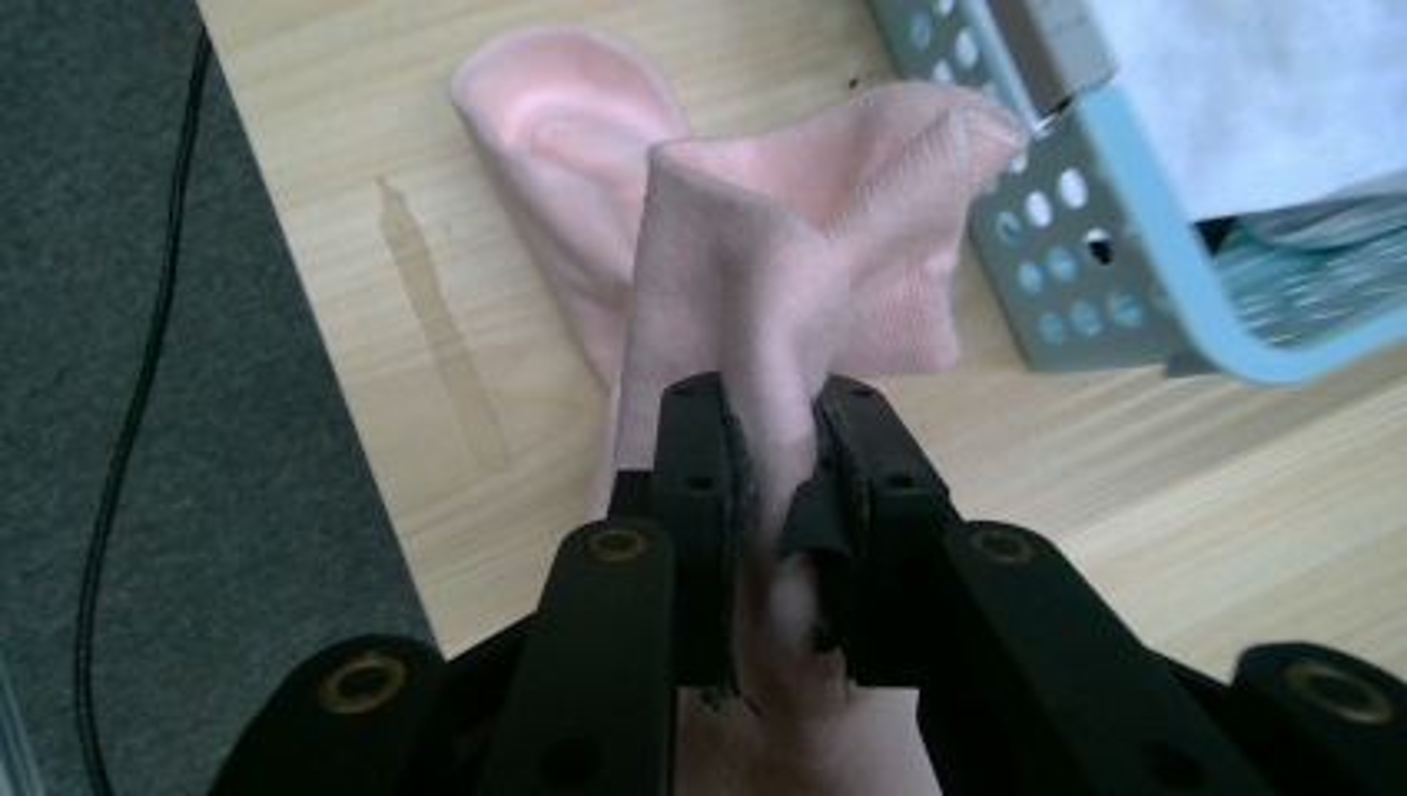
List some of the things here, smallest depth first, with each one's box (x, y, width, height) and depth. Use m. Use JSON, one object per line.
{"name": "blue plastic basket", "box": [873, 0, 534, 381], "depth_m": 0.169}
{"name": "white cloth", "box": [1088, 0, 319, 219], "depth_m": 0.204}

